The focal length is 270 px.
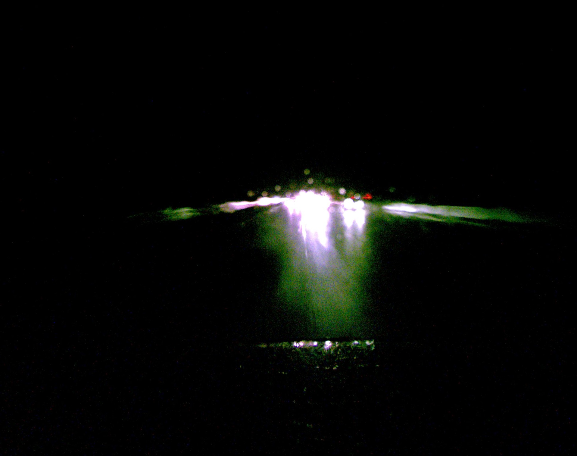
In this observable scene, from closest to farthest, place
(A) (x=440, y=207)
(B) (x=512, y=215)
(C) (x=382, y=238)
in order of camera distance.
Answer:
(C) (x=382, y=238), (B) (x=512, y=215), (A) (x=440, y=207)

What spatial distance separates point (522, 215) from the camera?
36.4 ft

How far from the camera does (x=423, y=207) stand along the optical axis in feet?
66.9

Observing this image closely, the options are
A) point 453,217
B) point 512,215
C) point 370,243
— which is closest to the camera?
point 370,243

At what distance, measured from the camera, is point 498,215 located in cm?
1243

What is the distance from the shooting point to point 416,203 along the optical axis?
22286 mm

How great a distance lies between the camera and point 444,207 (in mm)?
17459

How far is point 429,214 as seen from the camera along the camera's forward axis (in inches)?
755

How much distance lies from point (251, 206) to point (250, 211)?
5.60 metres

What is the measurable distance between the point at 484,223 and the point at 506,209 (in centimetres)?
115

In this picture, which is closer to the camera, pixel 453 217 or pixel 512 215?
pixel 512 215

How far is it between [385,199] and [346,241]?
2285 cm

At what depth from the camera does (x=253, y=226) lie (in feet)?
54.4

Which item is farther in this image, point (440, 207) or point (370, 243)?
point (440, 207)

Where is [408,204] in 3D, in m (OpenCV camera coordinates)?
(10.29, -1.98, 23.22)

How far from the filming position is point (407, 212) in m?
23.3

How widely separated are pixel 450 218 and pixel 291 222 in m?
9.83

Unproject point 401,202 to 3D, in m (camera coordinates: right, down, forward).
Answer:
(10.66, -2.40, 25.43)

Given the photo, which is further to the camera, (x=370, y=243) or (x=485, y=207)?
(x=485, y=207)

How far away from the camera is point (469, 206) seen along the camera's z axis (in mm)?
15091

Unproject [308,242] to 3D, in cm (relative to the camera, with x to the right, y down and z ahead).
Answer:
(74, 52, 1017)

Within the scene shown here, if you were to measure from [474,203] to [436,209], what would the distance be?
3.34 m

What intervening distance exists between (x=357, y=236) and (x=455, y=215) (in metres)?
8.71
